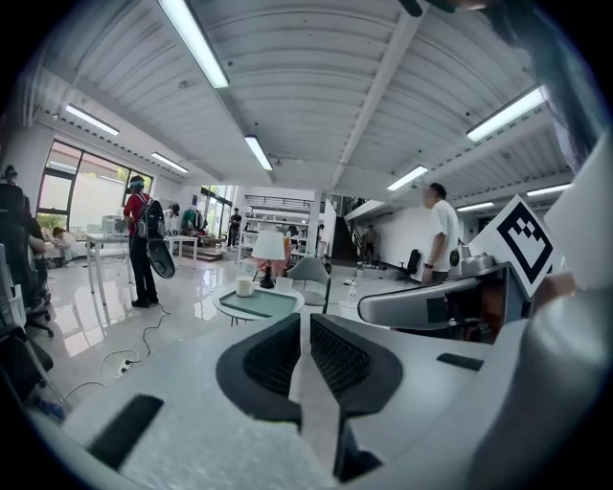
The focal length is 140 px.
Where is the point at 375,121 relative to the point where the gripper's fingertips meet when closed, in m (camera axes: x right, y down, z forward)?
(1.010, -1.882, 1.521)

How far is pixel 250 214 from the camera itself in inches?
157.33

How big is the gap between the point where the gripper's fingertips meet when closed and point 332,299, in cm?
283.1

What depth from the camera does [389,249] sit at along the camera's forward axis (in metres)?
5.318

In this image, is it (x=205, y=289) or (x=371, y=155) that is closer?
(x=205, y=289)

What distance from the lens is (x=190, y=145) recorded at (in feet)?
7.733

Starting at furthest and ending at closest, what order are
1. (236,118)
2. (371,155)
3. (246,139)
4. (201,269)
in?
(201,269)
(371,155)
(246,139)
(236,118)

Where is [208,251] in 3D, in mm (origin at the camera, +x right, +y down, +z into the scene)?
(-3107, 208, 4065)

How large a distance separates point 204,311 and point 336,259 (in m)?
5.034

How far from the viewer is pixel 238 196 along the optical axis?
4981 mm

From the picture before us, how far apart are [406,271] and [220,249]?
20.785ft

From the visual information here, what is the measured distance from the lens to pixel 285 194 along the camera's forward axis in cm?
497.1

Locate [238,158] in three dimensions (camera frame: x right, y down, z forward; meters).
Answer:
(-1.678, -2.140, 3.087)

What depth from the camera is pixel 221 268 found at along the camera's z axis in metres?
3.330

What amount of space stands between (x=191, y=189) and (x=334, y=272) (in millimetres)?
6101

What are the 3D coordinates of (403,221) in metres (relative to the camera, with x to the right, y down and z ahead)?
(3.575, -0.856, 4.747)

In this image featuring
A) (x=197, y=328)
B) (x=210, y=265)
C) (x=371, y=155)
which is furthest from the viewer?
(x=210, y=265)

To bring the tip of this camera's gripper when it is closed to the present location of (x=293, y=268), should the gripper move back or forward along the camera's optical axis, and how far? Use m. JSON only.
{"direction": "forward", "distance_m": 1.491}

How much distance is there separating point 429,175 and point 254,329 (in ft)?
13.663

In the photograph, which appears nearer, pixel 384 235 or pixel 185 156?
pixel 185 156

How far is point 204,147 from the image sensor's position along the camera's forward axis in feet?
8.255

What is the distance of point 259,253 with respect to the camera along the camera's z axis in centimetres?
82.8

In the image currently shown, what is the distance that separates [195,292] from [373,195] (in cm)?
505.7

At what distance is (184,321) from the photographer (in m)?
1.182

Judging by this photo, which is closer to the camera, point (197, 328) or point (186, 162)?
point (197, 328)

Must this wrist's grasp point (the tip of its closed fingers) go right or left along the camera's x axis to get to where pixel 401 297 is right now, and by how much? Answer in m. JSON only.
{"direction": "right", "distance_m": 0.062}

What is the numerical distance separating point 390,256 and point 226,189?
697.6 centimetres
